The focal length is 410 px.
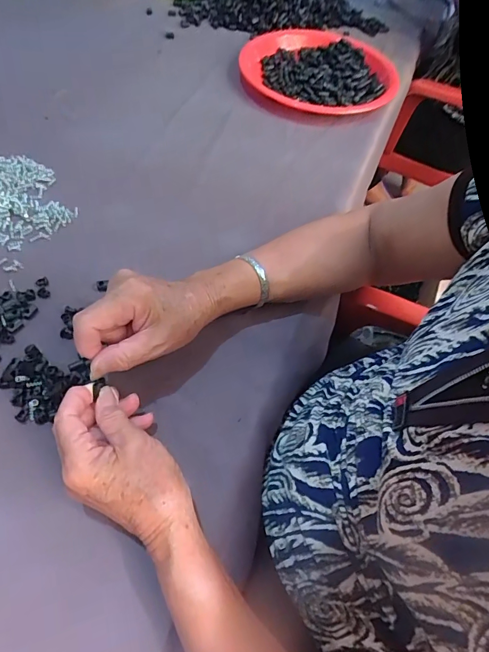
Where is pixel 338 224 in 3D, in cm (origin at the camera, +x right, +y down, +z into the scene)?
(9.9, -10.6, 43.6)

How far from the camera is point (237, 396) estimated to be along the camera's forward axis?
1.271 feet

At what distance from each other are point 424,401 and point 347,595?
0.521ft

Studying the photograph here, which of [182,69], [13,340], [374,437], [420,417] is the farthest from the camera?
[182,69]

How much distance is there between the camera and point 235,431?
370mm

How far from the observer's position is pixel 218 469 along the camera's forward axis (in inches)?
13.90

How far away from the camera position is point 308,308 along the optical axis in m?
0.449

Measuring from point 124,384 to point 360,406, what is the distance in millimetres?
210

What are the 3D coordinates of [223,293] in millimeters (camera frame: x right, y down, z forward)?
(-19, -29, 380)

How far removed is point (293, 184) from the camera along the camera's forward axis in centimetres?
56.9

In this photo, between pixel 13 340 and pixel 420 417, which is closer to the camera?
pixel 420 417

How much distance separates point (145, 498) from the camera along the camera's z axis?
0.280 m

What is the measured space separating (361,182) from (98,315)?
442mm

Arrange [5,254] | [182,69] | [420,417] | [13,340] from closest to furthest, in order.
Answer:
[420,417] → [13,340] → [5,254] → [182,69]

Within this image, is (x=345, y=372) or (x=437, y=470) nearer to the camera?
(x=437, y=470)

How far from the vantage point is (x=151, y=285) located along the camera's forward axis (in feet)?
1.098

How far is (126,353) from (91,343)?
0.028 m

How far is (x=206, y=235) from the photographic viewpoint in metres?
0.510

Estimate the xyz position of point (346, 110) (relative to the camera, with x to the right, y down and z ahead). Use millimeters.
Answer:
(157, -331, 638)

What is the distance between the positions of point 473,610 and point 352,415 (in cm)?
16.5

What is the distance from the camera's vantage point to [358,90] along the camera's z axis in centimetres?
66.8

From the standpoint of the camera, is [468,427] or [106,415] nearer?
[468,427]

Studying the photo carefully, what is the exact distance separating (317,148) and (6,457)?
1.775ft
